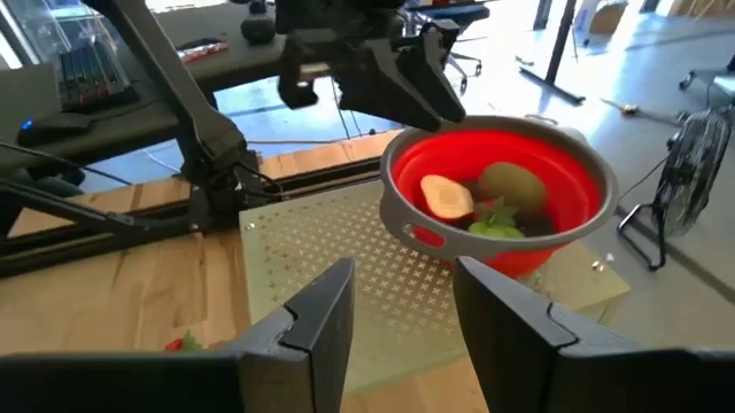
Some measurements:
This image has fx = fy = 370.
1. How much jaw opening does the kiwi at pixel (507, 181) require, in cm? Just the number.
3.8
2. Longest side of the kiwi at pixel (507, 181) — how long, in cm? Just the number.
6.6
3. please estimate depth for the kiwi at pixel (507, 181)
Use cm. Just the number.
36.5
